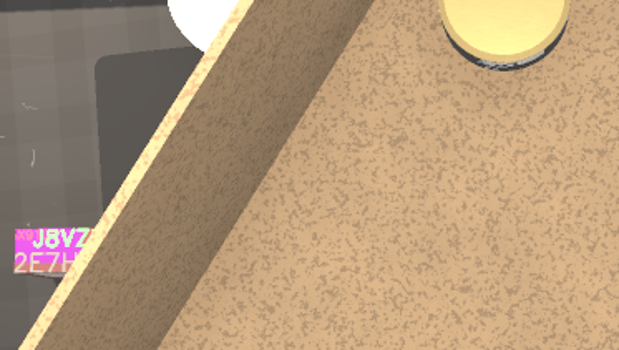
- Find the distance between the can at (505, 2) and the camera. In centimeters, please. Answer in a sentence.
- That's 81.7 cm.
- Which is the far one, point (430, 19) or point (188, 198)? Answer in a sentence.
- Point (430, 19) lies farther out.
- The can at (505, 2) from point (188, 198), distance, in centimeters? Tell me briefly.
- Just about 24.3 cm.
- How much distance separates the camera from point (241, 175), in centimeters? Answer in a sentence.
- Point (241, 175) sits about 81.0 cm away.
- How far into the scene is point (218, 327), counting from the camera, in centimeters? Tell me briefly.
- Roughly 85.5 cm.
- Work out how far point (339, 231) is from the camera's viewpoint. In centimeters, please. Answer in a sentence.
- The camera is 85.0 cm from point (339, 231).
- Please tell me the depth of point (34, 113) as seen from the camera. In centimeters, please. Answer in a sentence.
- It's roughly 89.9 cm from the lens.
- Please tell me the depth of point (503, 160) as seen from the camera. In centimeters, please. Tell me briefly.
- Depth: 83.8 cm.
